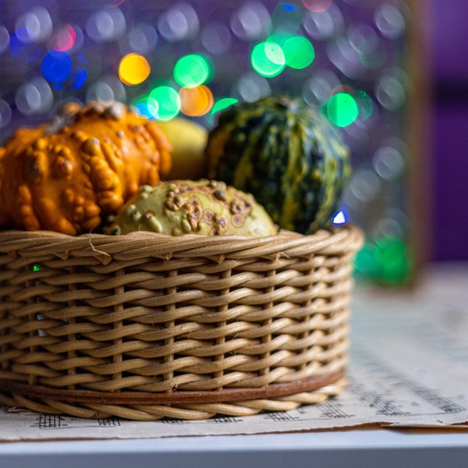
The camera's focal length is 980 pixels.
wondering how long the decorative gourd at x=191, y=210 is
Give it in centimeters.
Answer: Around 8.9 cm
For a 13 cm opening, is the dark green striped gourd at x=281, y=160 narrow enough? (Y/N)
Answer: Y
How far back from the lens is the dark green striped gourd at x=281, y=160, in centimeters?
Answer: Around 60.4 cm
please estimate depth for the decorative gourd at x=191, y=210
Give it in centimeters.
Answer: Around 55.9 cm
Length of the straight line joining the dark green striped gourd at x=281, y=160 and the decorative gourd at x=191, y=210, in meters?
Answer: Around 0.077 m
